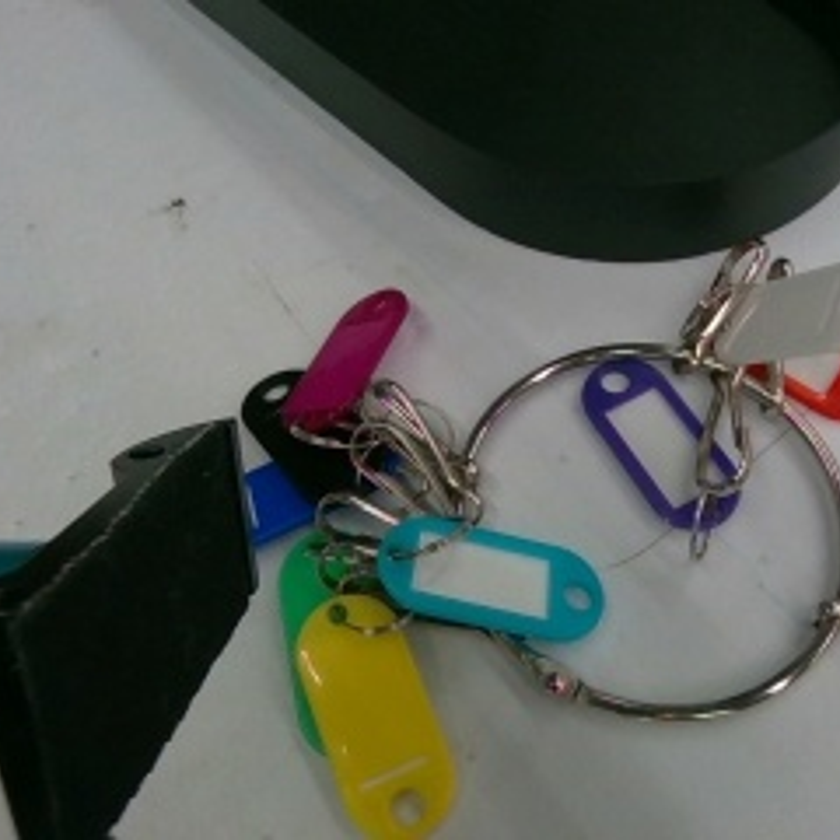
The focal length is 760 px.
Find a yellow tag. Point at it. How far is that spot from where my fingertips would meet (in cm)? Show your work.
Where the fingertips would meet: at (577, 463), depth ~ 11.2 cm
Yellow tag: at (362, 677), depth ~ 14.9 cm
Forward = object depth - fingertip depth = 14.9 - 11.2 = 3.7 cm
Right of the fingertips ~ -3.9 cm
Down from the fingertips ~ 4.4 cm
Straight-line distance = sqrt(forward**2 + right**2 + down**2) = sqrt(3.7**2 + (-3.9)**2 + 4.4**2) = 6.9 cm
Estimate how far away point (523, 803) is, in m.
0.147
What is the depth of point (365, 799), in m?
0.143
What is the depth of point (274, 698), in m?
0.158
